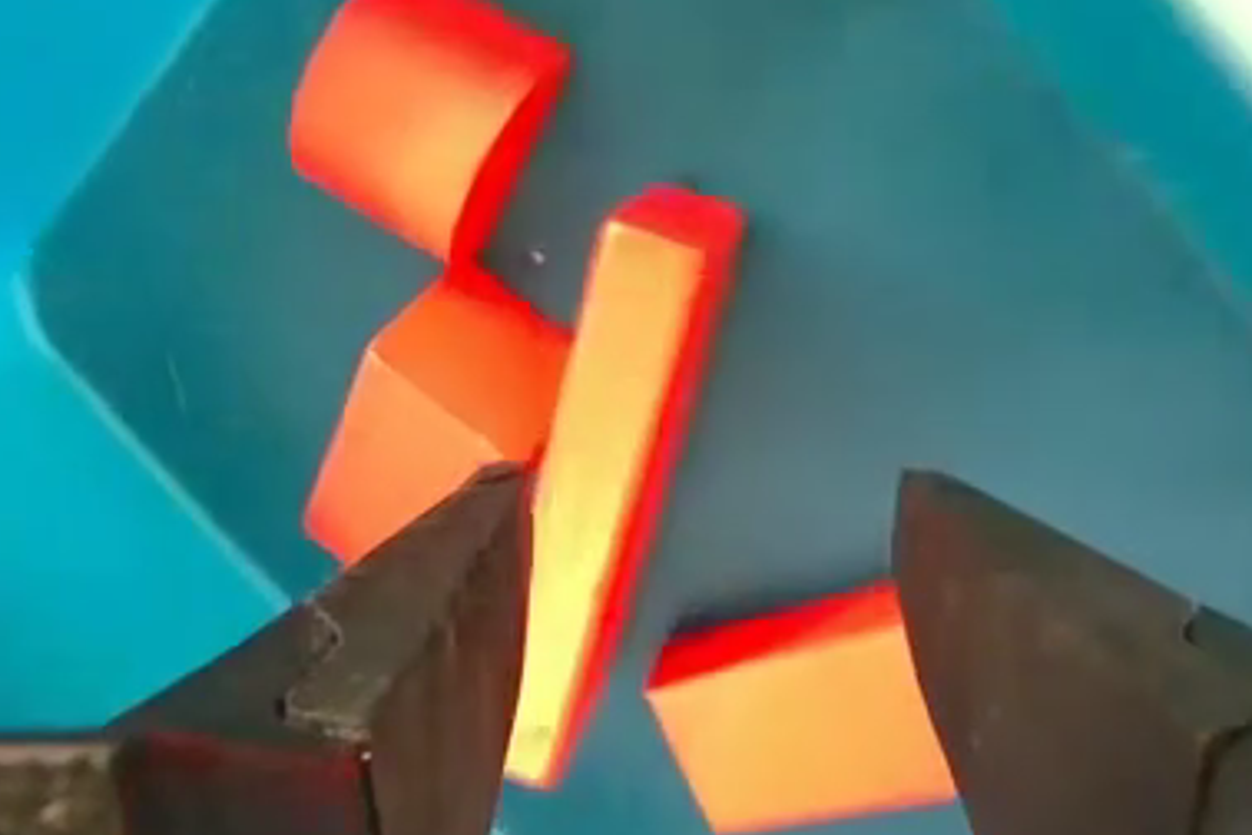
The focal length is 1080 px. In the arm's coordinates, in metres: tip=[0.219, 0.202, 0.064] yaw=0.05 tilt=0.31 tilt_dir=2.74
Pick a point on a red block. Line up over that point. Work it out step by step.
Red block: at (435, 77)
Spot straight below the gripper: (795, 361)
Error right in the picture ≈ -0.050 m
Error up in the picture ≈ 0.044 m
Picture right, in the arm's axes = (cos(yaw), sin(yaw)) = (cos(0.05), sin(0.05)) = (0.999, 0.050)
Picture up, in the arm's axes = (-sin(yaw), cos(yaw)) = (-0.050, 0.999)
Move = error right * picture right + error up * picture up = -0.050 * (0.999, 0.050) + 0.044 * (-0.050, 0.999) = (-0.052, 0.041) m
Goal = tip + move = (0.219, 0.202) + (-0.052, 0.041) = (0.167, 0.243) m
Distance to move = sqrt((-0.052)^2 + 0.041^2) = 0.066 m
Lined up already (within 0.02 m)? 0.066 >= 0.02, so no
